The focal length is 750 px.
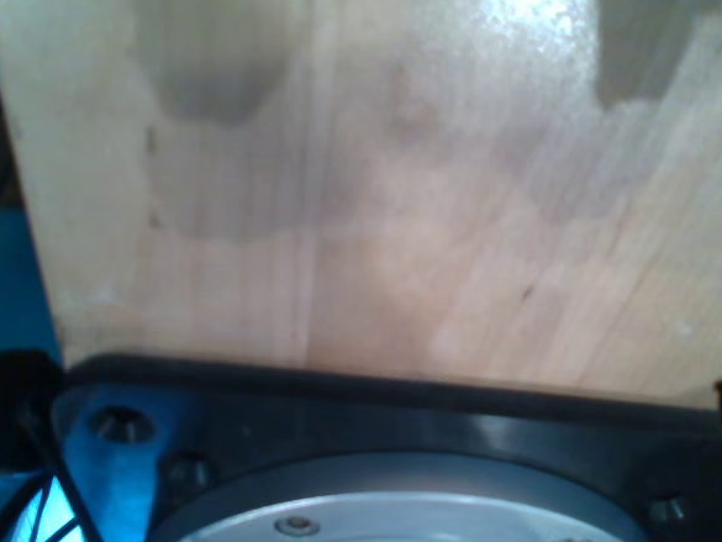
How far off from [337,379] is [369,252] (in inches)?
1.23

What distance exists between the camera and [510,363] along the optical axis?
13.6 centimetres

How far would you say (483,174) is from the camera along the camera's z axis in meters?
0.11

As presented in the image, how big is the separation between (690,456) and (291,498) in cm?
7.7

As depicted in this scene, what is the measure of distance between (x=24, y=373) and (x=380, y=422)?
2.77 inches

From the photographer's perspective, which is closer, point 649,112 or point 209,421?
point 649,112

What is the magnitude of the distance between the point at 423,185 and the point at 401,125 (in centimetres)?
1.1

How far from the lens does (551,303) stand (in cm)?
12.6

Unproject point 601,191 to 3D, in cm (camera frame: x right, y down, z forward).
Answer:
(3.5, -1.2, 11.1)

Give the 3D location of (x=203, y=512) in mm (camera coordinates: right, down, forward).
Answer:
(-30, 46, 143)

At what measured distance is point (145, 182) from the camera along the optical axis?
11.1cm

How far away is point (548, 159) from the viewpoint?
0.11 metres

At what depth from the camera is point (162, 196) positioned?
112mm

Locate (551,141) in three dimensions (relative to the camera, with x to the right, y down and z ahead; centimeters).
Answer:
(2.6, -1.8, 10.5)

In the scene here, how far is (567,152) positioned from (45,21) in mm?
71

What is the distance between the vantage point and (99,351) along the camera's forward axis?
5.34 inches

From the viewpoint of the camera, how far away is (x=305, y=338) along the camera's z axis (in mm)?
133

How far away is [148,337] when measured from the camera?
0.437 feet

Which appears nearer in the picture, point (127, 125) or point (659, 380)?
point (127, 125)

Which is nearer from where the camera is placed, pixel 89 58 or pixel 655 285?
pixel 89 58
